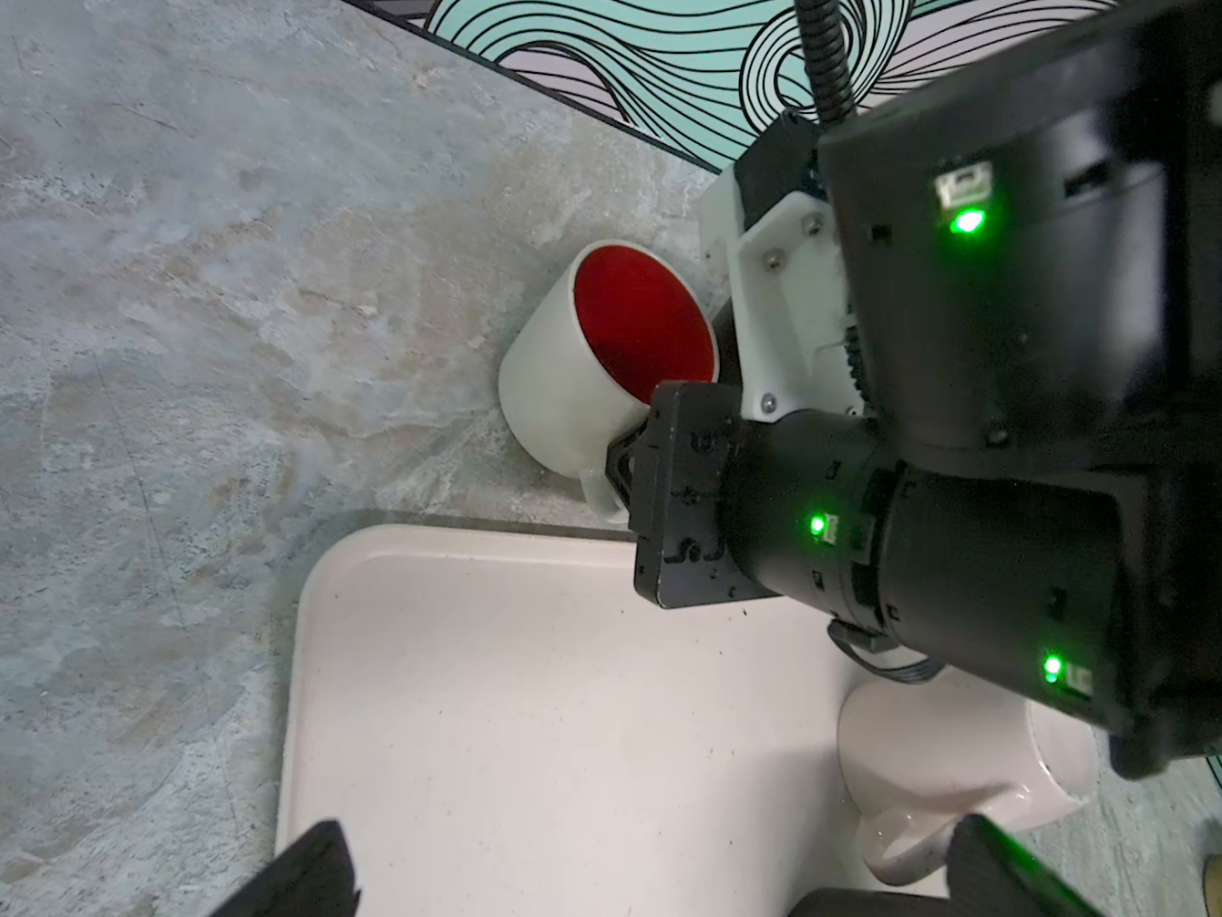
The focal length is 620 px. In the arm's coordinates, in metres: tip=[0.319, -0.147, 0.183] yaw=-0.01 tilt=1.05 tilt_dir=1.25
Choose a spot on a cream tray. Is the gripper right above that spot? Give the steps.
Cream tray: at (542, 736)
Where the gripper would land: (418, 856)
Gap right in the image ≈ 0.045 m
Gap up in the image ≈ 0.041 m
Image right, in the arm's axes = (cos(yaw), sin(yaw)) = (cos(-0.01), sin(-0.01)) = (1.000, -0.010)
Image up, in the arm's axes = (-sin(yaw), cos(yaw)) = (0.010, 1.000)
Move = gap right × image right + gap up × image up = 0.045 × (1.000, -0.010) + 0.041 × (0.010, 1.000) = (0.045, 0.041) m
Goal = tip + move = (0.319, -0.147) + (0.045, 0.041) = (0.364, -0.106) m
Distance to move = √(0.045² + 0.041²) = 0.061 m
Lined up (within 0.02 m)? 0.061 ≥ 0.02, so no
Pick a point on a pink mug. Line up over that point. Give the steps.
Pink mug: at (950, 763)
Where the gripper would land: (418, 856)
Gap right in the image ≈ 0.226 m
Gap up in the image ≈ 0.033 m
Image right, in the arm's axes = (cos(yaw), sin(yaw)) = (cos(-0.01), sin(-0.01)) = (1.000, -0.010)
Image up, in the arm's axes = (-sin(yaw), cos(yaw)) = (0.010, 1.000)
Move = gap right × image right + gap up × image up = 0.226 × (1.000, -0.010) + 0.033 × (0.010, 1.000) = (0.226, 0.031) m
Goal = tip + move = (0.319, -0.147) + (0.226, 0.031) = (0.545, -0.116) m
Distance to move = √(0.226² + 0.031²) = 0.228 m
Lined up already (within 0.02 m)? 0.228 ≥ 0.02, so no
